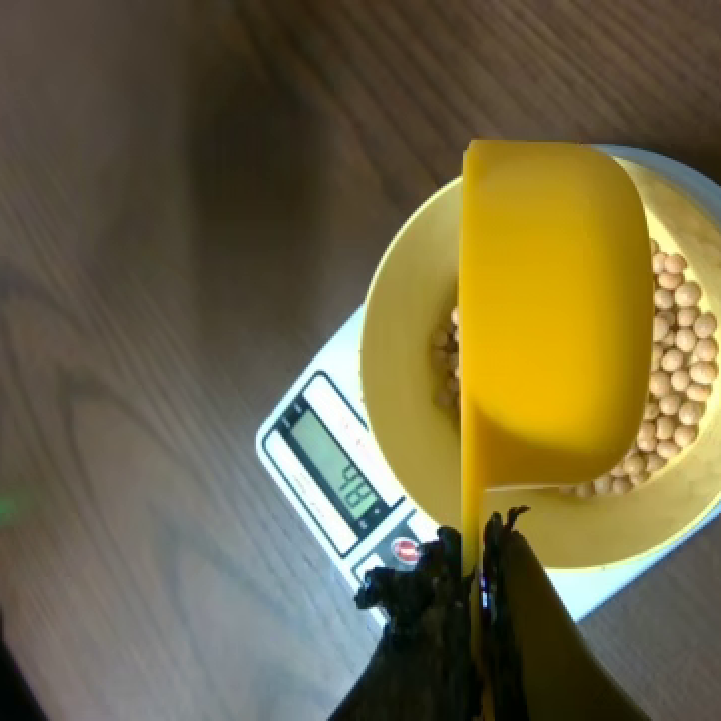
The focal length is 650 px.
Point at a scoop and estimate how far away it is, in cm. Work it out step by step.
Location: (553, 237)
Endpoints: (461, 354), (649, 354)
Apparent span = 649 − 461 = 188 px
True span ≈ 3.0 cm
Distance = focal length × true span / apparent span = 650 × 3.0 / 188 = 10.4 cm
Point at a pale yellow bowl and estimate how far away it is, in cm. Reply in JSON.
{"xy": [589, 533], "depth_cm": 19.4}
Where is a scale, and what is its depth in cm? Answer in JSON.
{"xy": [317, 449], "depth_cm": 29.1}
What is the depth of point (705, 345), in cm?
20.2
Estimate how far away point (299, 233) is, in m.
0.313
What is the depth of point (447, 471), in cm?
21.3
